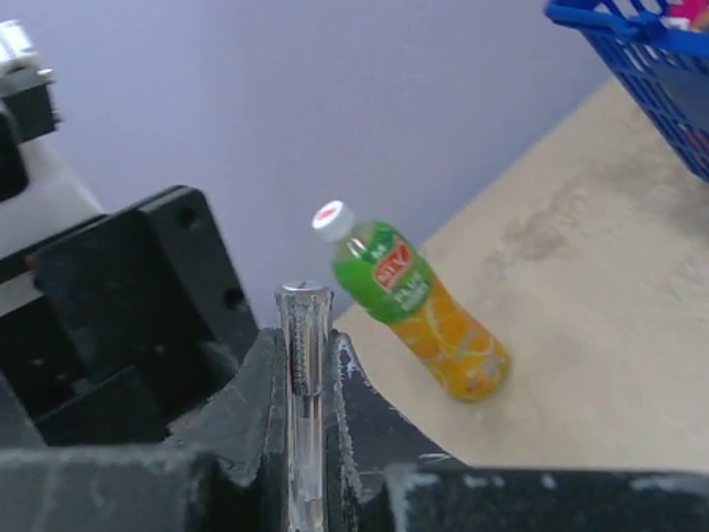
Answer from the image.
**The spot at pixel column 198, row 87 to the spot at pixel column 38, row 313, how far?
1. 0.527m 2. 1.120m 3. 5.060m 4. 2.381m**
1

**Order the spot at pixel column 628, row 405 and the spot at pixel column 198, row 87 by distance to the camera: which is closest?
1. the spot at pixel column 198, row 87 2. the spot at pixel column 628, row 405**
2

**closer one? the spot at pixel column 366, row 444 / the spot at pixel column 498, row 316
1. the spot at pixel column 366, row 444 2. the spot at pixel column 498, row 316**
1

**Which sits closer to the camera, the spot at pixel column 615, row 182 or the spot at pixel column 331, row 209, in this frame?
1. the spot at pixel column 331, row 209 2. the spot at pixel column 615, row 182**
1

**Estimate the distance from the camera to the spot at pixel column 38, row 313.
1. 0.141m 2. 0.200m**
2

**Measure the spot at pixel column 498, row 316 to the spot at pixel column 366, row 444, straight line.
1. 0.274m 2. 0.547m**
2

